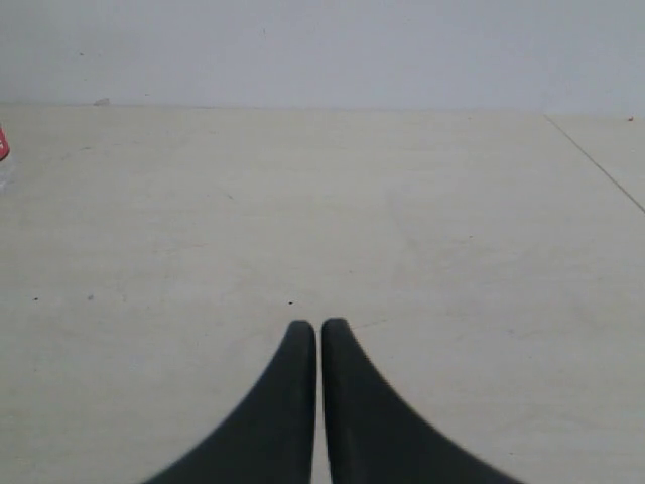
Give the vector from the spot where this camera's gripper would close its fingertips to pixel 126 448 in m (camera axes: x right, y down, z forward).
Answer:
(-0.107, 0.089, 0.152)

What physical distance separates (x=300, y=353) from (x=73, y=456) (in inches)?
9.22

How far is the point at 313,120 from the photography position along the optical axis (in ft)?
2.10

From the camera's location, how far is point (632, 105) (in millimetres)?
717

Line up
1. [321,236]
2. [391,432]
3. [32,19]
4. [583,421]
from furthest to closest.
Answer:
[32,19], [321,236], [583,421], [391,432]

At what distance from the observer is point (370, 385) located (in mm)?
86

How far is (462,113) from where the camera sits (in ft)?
2.25

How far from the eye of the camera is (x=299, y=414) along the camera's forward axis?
0.08 m

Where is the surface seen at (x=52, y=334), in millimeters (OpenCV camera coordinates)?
(-179, 76, 335)

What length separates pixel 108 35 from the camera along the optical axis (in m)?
0.60

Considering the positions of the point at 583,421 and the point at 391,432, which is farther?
the point at 583,421

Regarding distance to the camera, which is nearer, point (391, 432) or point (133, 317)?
point (391, 432)

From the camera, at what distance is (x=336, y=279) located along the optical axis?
390 mm

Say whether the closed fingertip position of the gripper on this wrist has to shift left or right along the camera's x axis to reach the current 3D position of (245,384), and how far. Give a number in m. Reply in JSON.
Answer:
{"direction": "left", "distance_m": 0.048}

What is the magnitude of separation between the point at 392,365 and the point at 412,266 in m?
0.10

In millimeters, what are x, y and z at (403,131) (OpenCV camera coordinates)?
(104, -113, 628)

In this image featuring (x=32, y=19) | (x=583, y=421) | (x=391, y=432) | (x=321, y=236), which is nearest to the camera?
(x=391, y=432)

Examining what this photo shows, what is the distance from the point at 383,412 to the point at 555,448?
25.9cm

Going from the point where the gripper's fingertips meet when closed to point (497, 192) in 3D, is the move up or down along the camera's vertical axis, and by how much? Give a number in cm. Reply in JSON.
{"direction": "up", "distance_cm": 6.4}

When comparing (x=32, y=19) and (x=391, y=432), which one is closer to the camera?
(x=391, y=432)

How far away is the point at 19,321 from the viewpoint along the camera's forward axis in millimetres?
343

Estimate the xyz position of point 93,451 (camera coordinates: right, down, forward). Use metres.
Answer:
(-0.122, 0.124, 0.269)

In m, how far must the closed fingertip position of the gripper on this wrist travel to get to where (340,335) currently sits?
0.02

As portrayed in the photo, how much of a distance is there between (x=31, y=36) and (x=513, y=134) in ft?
1.96

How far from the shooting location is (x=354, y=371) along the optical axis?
90 mm

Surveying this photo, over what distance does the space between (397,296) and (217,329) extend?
0.14 m

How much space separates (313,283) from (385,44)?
38.4 cm
